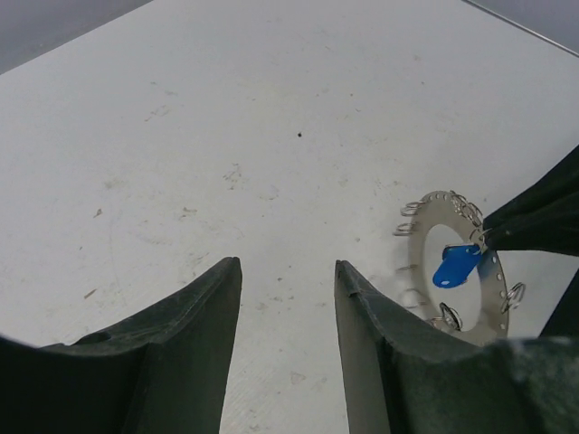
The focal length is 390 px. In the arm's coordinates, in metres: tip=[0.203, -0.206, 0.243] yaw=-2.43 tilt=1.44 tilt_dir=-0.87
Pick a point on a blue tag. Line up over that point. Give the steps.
Blue tag: pixel (460, 257)
Spot straight below the gripper: (281, 378)
Gap right in the image ≈ 0.115 m
Gap up in the image ≈ 0.052 m
Image right, in the arm's axes = (cos(yaw), sin(yaw)) = (cos(-2.43), sin(-2.43)) = (-0.757, -0.653)
Image up, in the arm's axes = (-sin(yaw), cos(yaw)) = (0.653, -0.757)
Move = gap right · image right + gap up · image up = 0.115 · (-0.757, -0.653) + 0.052 · (0.653, -0.757) = (-0.053, -0.114) m
Goal = tip + move = (0.203, -0.206) + (-0.053, -0.114) = (0.150, -0.320) m
Distance to move = √((-0.053)² + (-0.114)²) = 0.126 m
Lined up already (within 0.02 m)? 0.126 ≥ 0.02, so no
